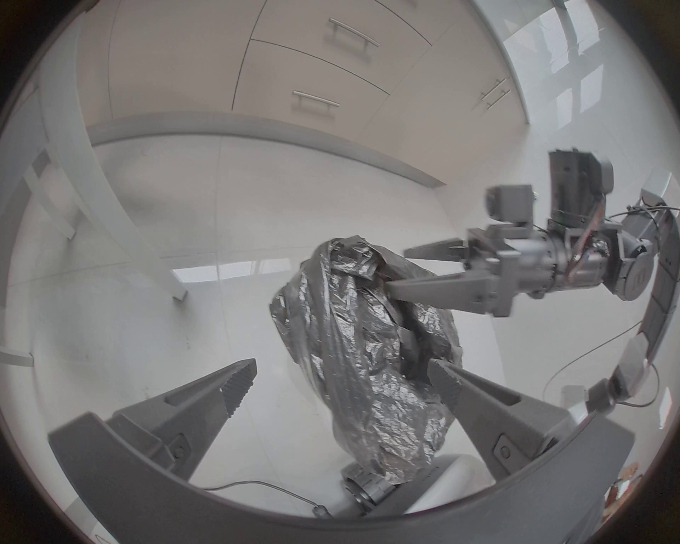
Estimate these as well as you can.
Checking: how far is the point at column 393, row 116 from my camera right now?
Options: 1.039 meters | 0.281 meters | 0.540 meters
0.540 meters
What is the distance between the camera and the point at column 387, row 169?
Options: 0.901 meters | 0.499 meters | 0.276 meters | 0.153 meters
0.901 meters
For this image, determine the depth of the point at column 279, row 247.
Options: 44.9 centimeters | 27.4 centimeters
44.9 centimeters
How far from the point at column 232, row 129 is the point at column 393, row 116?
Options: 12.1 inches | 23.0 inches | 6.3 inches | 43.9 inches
23.0 inches
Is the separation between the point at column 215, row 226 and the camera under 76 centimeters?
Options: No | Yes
Yes
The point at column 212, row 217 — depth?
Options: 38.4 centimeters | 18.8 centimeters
38.4 centimeters
